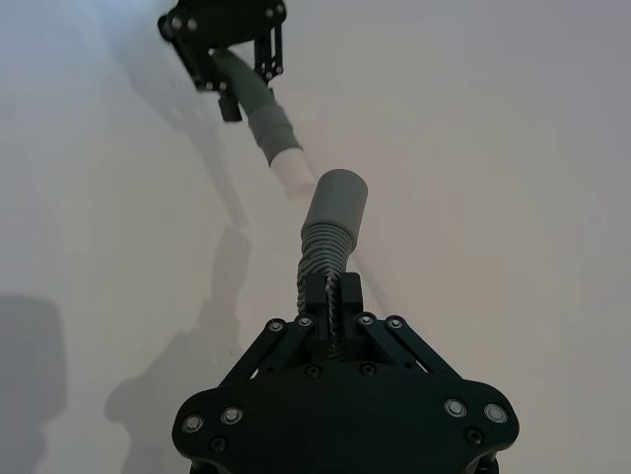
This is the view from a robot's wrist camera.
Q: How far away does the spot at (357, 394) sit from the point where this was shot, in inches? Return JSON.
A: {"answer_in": 4.4}
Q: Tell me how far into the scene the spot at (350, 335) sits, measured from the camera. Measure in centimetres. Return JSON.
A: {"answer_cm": 14.9}
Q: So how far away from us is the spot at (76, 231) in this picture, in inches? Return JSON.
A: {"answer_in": 8.8}
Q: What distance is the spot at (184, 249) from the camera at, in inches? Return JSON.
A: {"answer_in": 11.0}
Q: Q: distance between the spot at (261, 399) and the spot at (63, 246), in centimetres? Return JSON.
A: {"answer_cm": 16.7}
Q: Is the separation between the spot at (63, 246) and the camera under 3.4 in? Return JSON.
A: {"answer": false}
